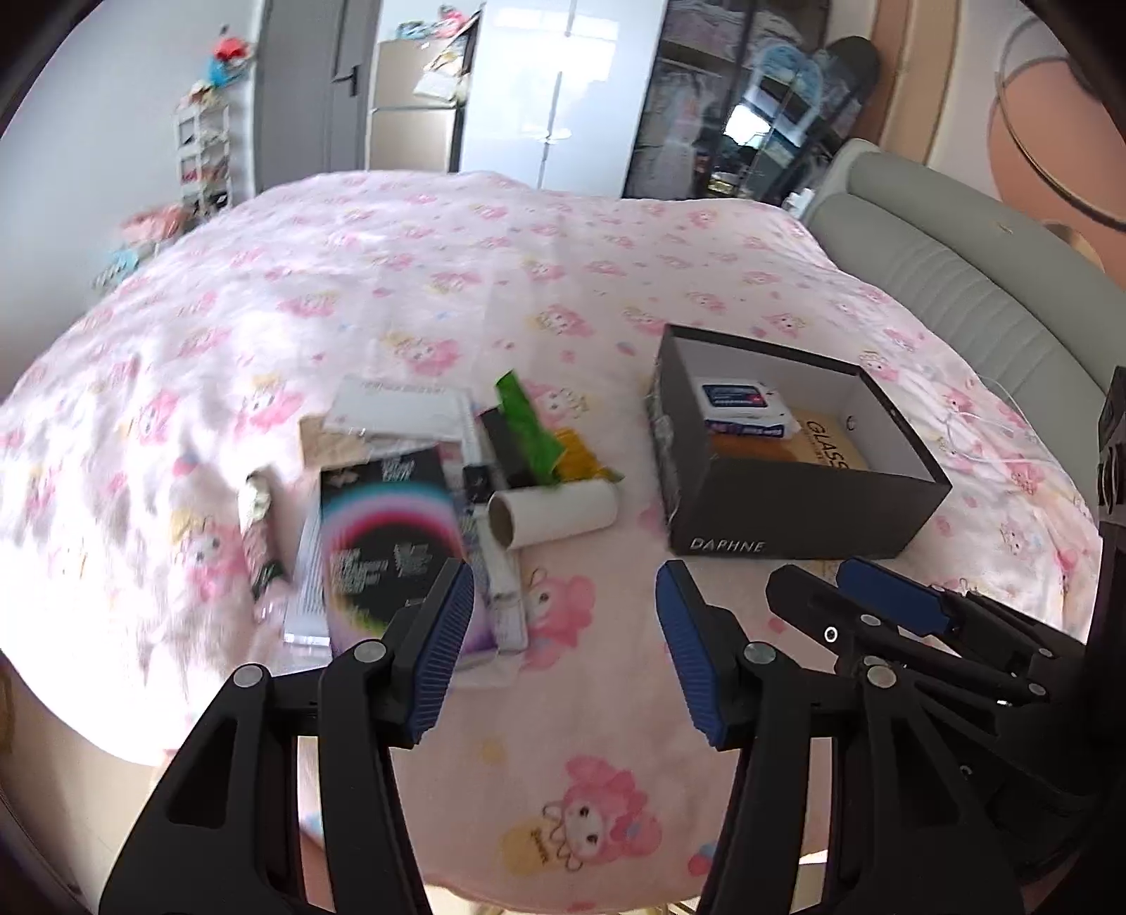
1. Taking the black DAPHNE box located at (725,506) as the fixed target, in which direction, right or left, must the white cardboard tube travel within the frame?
Right
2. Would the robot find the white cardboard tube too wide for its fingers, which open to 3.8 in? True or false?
False
